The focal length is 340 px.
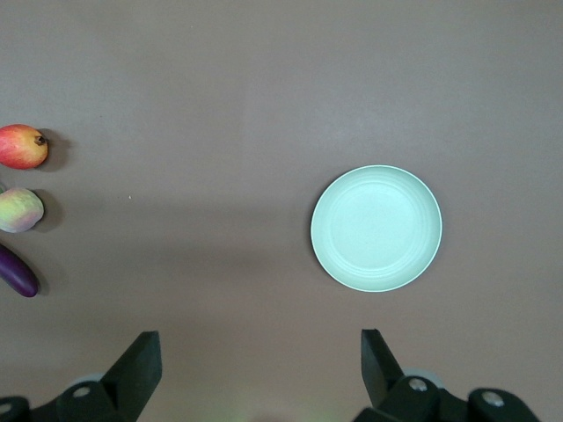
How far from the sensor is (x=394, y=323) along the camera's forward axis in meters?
0.638

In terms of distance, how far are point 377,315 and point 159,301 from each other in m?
0.418

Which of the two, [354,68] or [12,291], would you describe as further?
[12,291]

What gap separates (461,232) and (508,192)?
0.347 ft

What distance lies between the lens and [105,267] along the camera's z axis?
65.4cm

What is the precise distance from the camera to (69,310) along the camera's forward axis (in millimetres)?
671

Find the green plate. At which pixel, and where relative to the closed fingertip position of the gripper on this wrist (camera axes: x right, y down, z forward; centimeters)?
[376,229], offset (17.7, -3.0, 44.7)

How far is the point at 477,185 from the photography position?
59.3cm

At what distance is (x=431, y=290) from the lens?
0.625m

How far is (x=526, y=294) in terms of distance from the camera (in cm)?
61.6

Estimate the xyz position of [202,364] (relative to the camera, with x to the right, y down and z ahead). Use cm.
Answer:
(-16.1, 30.2, 67.3)

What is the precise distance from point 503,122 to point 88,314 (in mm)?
847

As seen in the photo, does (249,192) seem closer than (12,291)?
Yes

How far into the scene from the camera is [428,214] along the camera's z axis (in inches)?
23.57

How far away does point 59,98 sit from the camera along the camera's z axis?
2.000ft

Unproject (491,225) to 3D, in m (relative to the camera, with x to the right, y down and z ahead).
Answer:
(0.370, 0.023, 0.601)

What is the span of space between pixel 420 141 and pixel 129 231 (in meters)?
0.553

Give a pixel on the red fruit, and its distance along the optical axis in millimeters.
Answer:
[22, 146], 570 millimeters

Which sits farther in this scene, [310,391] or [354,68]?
[310,391]
